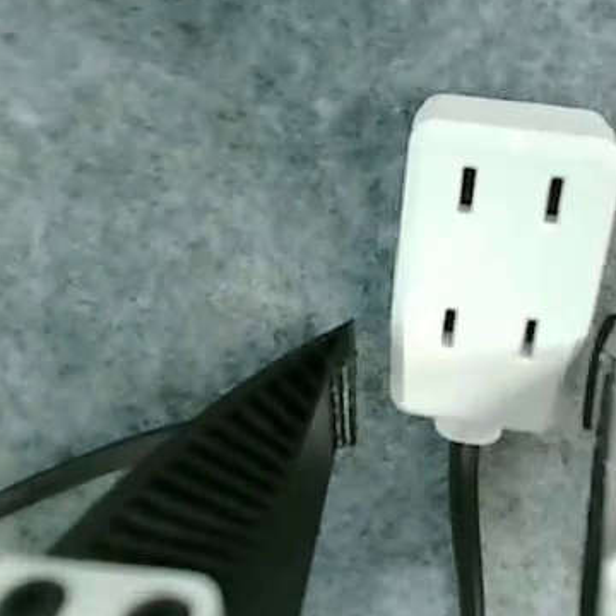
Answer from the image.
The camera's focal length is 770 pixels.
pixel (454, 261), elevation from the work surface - 20 mm
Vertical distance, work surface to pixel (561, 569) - 0 mm
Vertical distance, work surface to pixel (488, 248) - 20 mm
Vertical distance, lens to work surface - 124 mm
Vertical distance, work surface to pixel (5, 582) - 71 mm
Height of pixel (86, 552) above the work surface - 64 mm
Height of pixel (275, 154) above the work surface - 0 mm
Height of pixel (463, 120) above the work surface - 19 mm
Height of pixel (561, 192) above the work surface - 20 mm
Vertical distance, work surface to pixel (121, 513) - 58 mm
